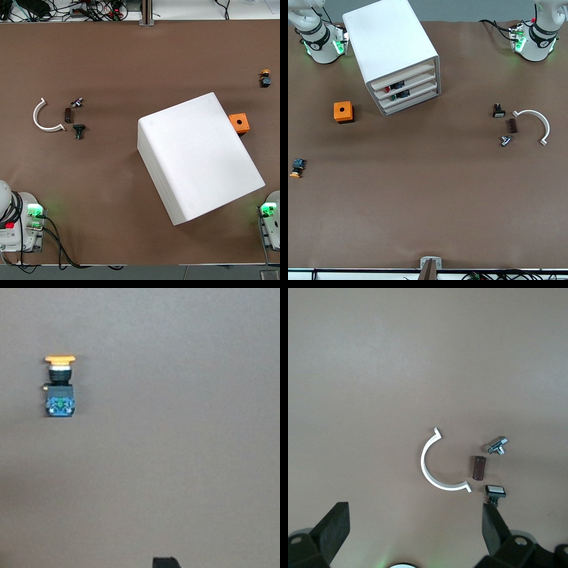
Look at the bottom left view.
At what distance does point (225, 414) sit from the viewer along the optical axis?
0.636 meters

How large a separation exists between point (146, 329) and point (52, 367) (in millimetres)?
133

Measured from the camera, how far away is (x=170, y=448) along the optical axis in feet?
2.072

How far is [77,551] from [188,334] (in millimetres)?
326

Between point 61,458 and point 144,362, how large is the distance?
168mm

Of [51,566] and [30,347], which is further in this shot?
[51,566]

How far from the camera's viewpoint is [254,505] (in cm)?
66.3

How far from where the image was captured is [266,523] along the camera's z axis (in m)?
0.669

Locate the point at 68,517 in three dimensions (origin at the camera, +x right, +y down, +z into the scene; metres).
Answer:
(-0.098, 0.122, 0.626)

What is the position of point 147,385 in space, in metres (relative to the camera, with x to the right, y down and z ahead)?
(0.008, -0.056, 0.613)

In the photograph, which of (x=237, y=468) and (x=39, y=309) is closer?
(x=39, y=309)

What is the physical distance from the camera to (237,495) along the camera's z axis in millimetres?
657

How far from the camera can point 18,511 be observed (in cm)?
61.3

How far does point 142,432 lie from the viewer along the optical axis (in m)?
0.622

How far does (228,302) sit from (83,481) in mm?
299

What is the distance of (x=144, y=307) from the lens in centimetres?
59.5

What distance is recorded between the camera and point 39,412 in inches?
23.47

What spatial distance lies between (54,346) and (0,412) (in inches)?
4.40

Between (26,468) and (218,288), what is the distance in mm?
343

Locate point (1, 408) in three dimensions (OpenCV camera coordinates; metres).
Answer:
(-0.182, -0.025, 0.587)
